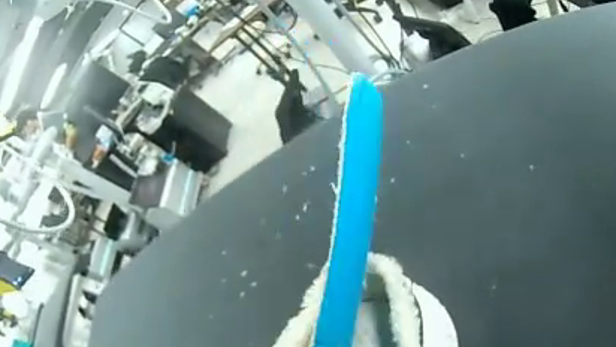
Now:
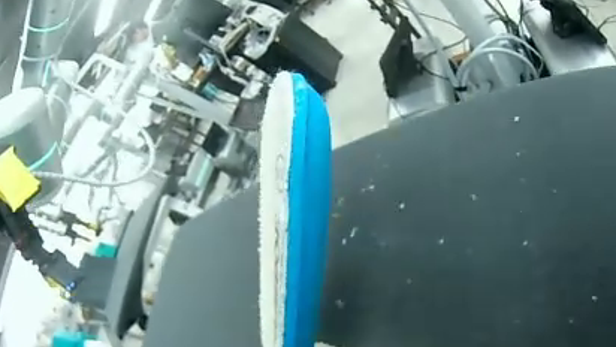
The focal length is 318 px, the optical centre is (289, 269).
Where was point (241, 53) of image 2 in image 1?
[137, 129]
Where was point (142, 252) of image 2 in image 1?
[60, 340]
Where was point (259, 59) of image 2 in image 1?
[154, 133]
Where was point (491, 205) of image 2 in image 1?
[427, 142]
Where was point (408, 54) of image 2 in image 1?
[299, 105]
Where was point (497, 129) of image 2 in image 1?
[413, 96]
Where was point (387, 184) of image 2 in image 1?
[329, 161]
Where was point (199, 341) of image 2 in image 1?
out of view
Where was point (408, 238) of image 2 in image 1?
hidden
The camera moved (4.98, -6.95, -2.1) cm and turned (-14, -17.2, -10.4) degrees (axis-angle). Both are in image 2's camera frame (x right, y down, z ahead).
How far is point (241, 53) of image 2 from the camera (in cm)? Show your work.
In image 1: (137, 129)
Lens distortion: too large to triangulate
Estimated depth ≈ 184.1 cm
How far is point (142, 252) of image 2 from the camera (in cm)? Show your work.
In image 1: (60, 340)
Lens distortion: too large to triangulate
Estimated depth ≈ 117.5 cm
